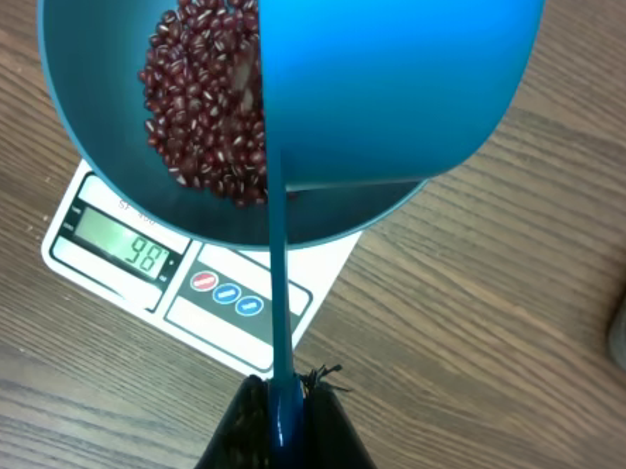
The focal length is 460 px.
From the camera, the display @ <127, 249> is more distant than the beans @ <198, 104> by 1.5 inches.
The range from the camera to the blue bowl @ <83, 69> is 7.2 inches.
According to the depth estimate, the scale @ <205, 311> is 10.1 inches from the camera.
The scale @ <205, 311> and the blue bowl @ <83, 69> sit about 5.4 inches from each other.
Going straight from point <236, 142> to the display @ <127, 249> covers 3.6 inches.
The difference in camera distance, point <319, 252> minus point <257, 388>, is 6.6 inches.
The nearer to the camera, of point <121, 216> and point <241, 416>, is point <241, 416>.
